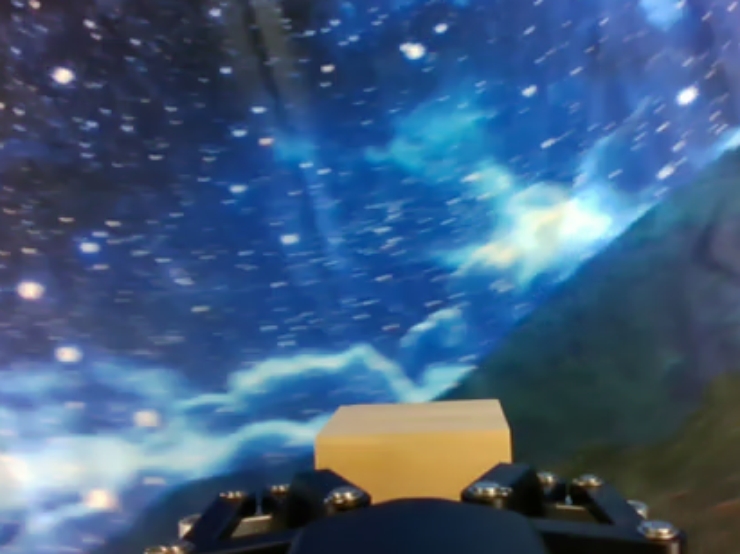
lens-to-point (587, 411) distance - 40.2 cm.
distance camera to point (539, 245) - 40.5 cm.
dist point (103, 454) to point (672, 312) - 29.2 cm.
